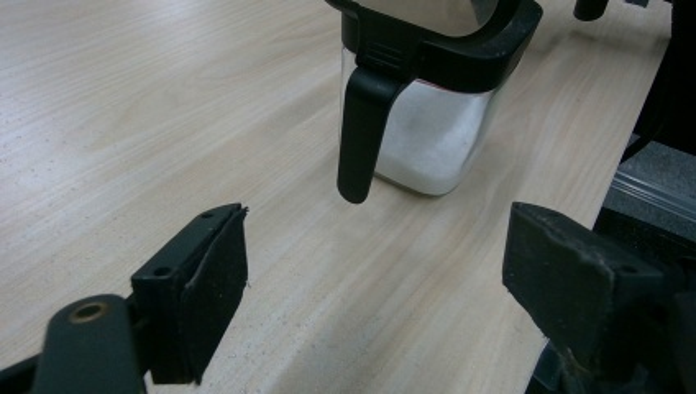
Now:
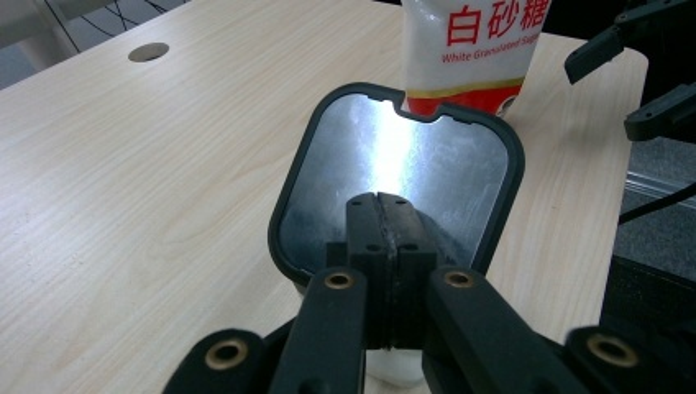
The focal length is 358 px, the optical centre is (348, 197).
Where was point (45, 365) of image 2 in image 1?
[79, 145]
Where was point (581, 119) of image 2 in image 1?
[611, 44]
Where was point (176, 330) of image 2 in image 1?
[206, 138]
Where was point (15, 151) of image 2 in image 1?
out of view
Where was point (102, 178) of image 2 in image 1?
[141, 27]
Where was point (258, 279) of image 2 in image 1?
[289, 113]
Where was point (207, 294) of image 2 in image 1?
[239, 117]
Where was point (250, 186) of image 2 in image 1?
[286, 49]
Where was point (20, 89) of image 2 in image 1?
out of view
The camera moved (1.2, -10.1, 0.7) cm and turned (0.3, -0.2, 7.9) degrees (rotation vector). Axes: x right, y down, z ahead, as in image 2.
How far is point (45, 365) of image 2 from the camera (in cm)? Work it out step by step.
Same point in image 1: (79, 145)
Lens distortion: small
With the camera's turn undone = (79, 145) rotated by (-0.3, 0.2, -7.9) degrees = (77, 184)
Disparity in y = 184 − 365 = -181 px
Pixels from centre = 184 − 197 = -13 px
Depth = (focal length × move down − pixels from centre × move ahead) ÷ disparity = (358 × (-10.1) − (-13) × 0.7) ÷ (-181) = (-3615.8 − (-9.1)) ÷ (-181) = -3606.7 ÷ (-181) = 19.9 cm
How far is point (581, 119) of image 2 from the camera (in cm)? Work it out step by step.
Same point in image 1: (611, 44)
Lens distortion: small
With the camera's turn undone = (611, 44) rotated by (-0.3, 0.2, -7.9) degrees = (589, 11)
Disparity in y = 11 − 119 = -108 px
Pixels from centre = 11 − 197 = -186 px
Depth = (focal length × move down − pixels from centre × move ahead) ÷ disparity = (358 × (-10.1) − (-186) × 0.7) ÷ (-108) = (-3615.8 − (-130.2)) ÷ (-108) = -3485.6 ÷ (-108) = 32.3 cm
